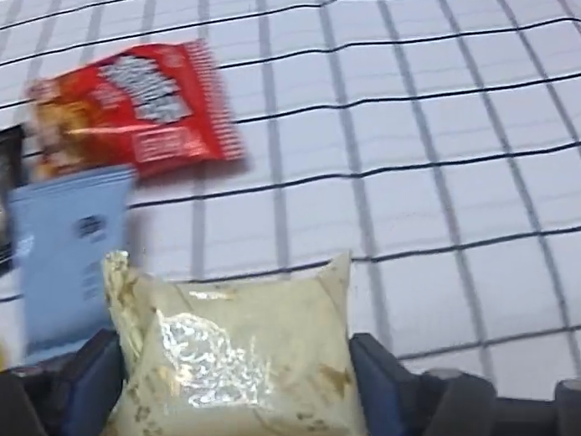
Measured across, the red bag near (150, 107) comes to 9.9 cm.
The Euclidean distance from the pale blue packet near (66, 220) to the red bag near (150, 107) measures 7.3 cm.
